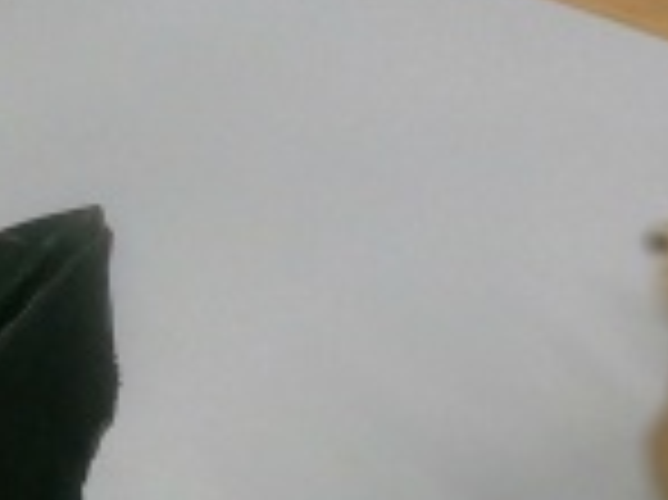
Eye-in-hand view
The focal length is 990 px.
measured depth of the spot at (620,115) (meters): 0.398
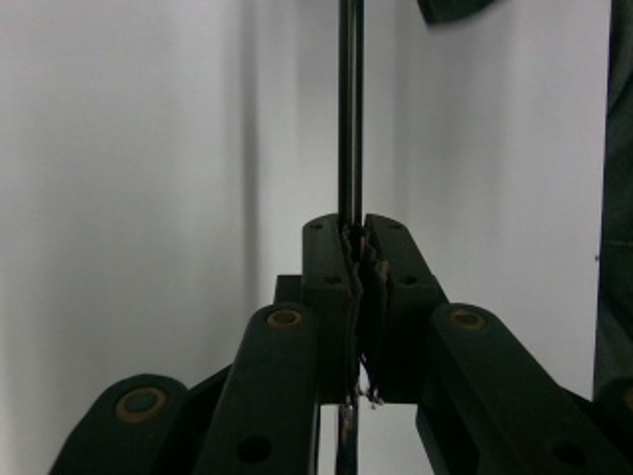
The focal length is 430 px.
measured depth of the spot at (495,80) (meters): 0.184
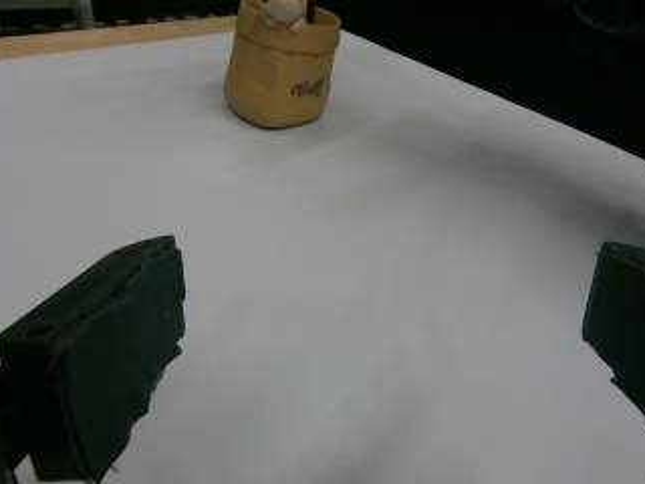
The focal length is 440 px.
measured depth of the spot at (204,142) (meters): 0.311
